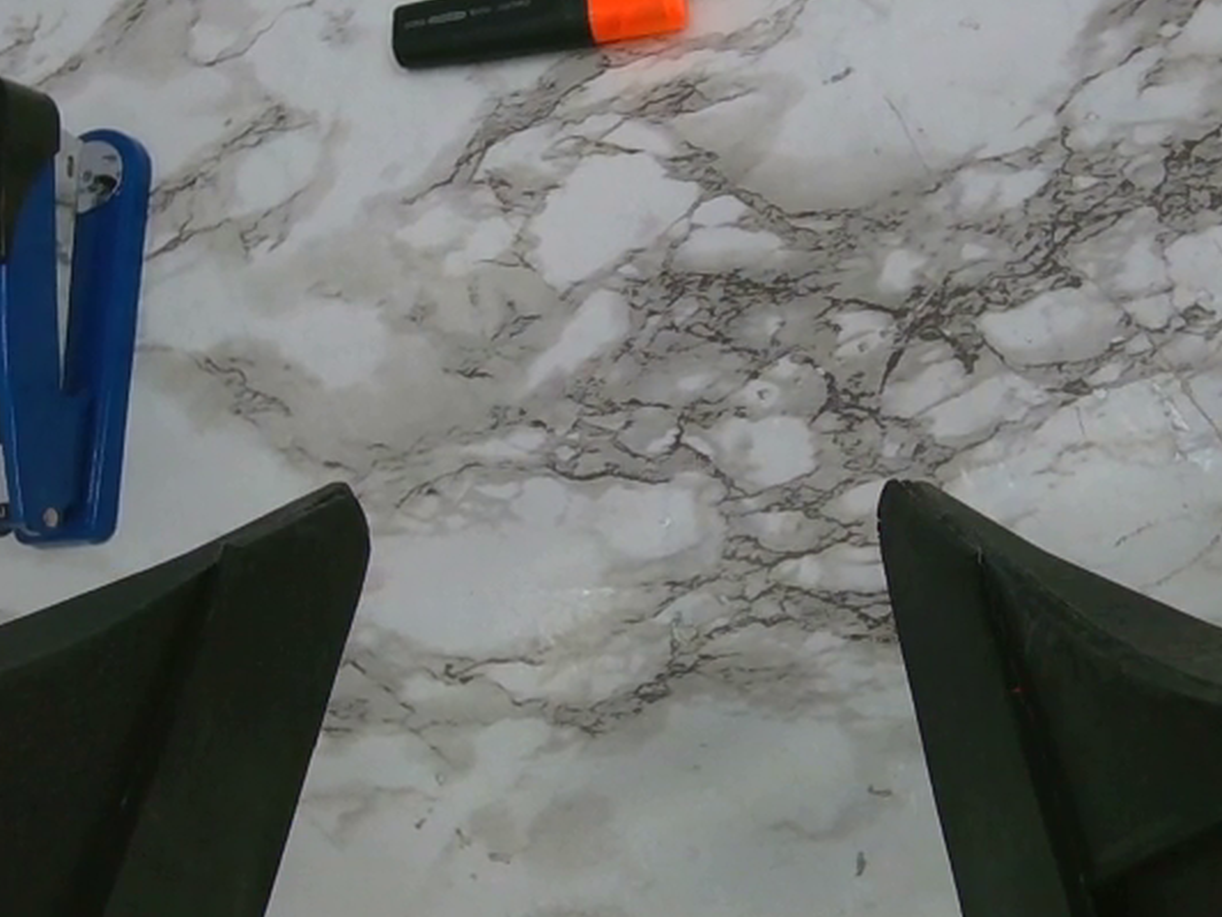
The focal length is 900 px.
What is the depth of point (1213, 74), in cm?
28.3
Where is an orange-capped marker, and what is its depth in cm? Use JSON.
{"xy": [538, 14], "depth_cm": 30.8}
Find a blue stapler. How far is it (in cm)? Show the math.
Location: (37, 357)
Endpoints: (28, 543), (41, 95)
Apparent size = sqrt((41 - 28)^2 + (543 - 95)^2) = 448 px
True size: about 14.4 cm
Distance from the camera = focal length * true size / apparent size = 900 * 14.4 / 448 = 28.9 cm
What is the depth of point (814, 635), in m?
0.26
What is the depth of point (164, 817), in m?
0.09
